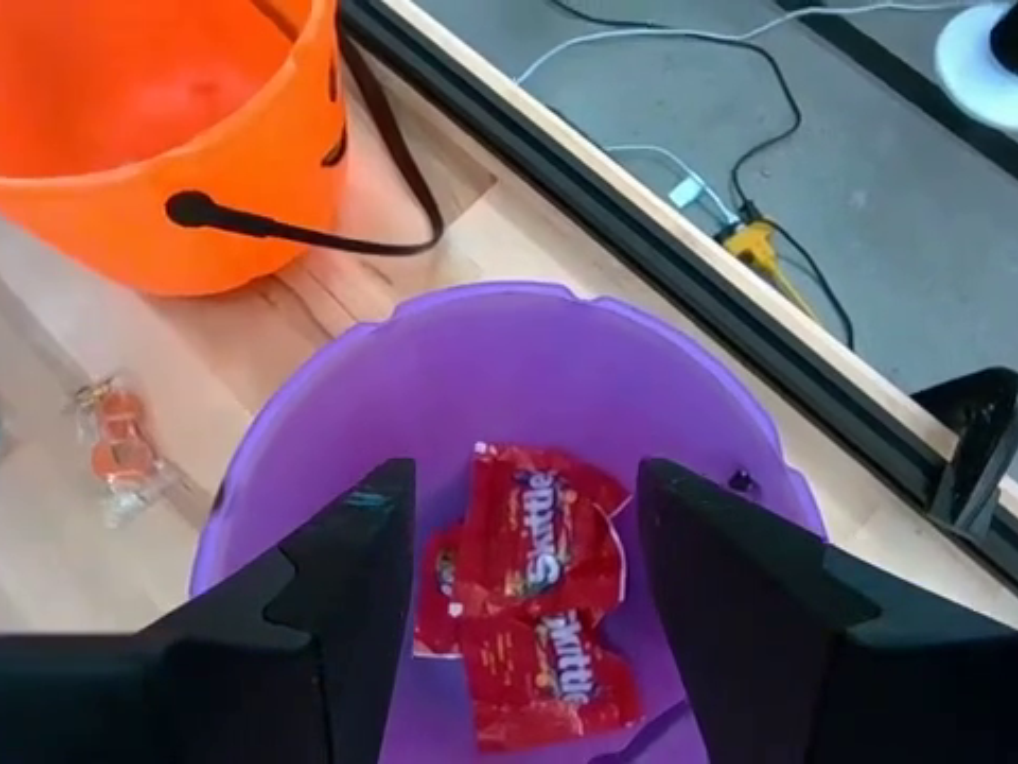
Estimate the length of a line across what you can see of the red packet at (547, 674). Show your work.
Physical span ~ 6.5 cm
Opposite edges: (468, 689), (625, 661)
Span in pixels = sqrt((625 - 468)**2 + (689 - 661)**2) = 159 px
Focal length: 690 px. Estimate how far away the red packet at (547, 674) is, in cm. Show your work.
Distance = focal length * physical span / span in pixels = 690 * 6.5 / 159 = 28.2 cm
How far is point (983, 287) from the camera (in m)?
1.26
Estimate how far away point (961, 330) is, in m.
1.24
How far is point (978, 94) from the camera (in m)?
1.33
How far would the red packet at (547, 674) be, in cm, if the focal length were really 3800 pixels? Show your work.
Distance = focal length * physical span / span in pixels = 3800 * 6.5 / 159 = 155.3 cm
